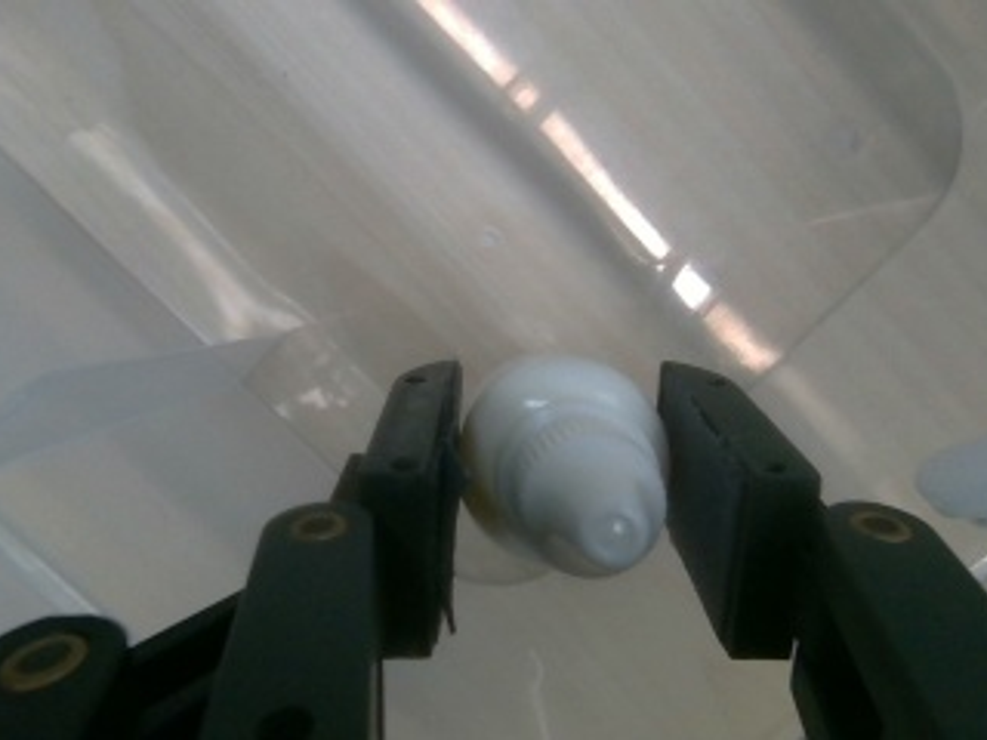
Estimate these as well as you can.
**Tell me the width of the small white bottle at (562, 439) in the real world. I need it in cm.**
Roughly 2.6 cm.

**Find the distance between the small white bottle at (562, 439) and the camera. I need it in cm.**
Roughly 8.3 cm.

